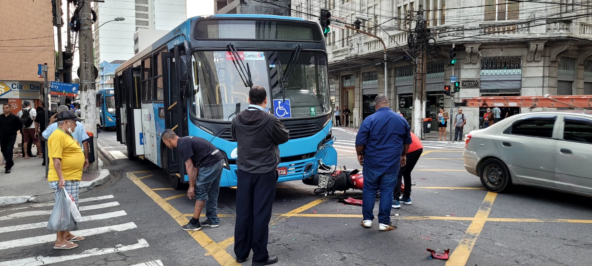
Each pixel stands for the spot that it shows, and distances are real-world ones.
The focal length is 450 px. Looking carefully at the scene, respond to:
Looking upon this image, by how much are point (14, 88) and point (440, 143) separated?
1170 inches

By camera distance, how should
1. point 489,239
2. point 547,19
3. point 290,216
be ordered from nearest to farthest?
point 489,239 → point 290,216 → point 547,19

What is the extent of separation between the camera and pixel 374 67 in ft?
113

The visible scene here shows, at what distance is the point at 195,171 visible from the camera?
5892 millimetres

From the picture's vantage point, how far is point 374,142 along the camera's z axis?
5919mm

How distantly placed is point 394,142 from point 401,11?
2699 cm

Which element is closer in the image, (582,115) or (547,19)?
(582,115)

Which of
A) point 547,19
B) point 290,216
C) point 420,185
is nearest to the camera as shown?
point 290,216

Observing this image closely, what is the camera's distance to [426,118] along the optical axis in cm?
2833

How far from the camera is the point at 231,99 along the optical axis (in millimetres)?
7240

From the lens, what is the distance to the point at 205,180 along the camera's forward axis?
594cm

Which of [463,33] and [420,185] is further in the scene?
[463,33]

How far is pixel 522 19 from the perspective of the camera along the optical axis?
25329 millimetres

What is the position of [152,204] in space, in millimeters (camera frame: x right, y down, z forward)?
(-2491, 1250, 7823)

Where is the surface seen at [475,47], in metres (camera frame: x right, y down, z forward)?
(10.18, -4.89, 25.89)

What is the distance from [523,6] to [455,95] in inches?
239

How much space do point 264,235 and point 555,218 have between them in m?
4.54

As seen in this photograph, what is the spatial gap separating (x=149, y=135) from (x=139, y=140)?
120 cm

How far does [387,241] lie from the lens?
5497 mm

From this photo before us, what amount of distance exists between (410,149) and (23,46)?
108 feet

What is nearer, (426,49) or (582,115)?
(582,115)

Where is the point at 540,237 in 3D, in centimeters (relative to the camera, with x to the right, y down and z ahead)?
(306, 131, 569)

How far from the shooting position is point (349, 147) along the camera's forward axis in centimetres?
1936
